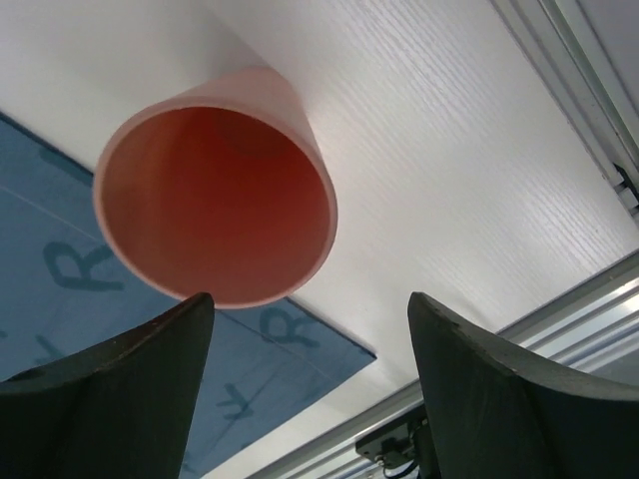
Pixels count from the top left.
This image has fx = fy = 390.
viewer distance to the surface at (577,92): 24.6 centimeters.
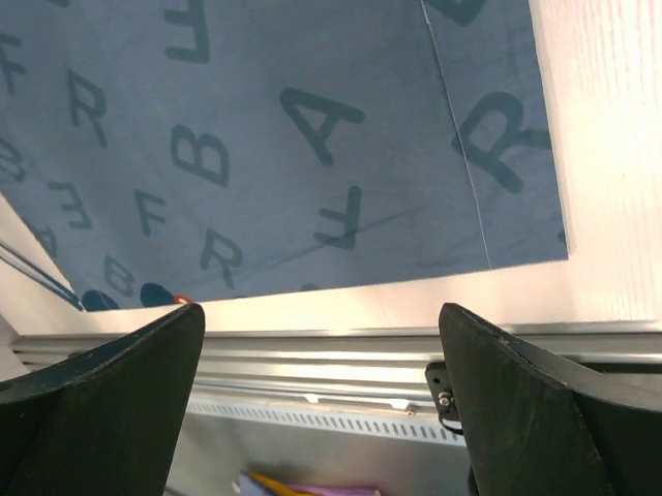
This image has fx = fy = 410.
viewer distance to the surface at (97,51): 31.5 centimeters.
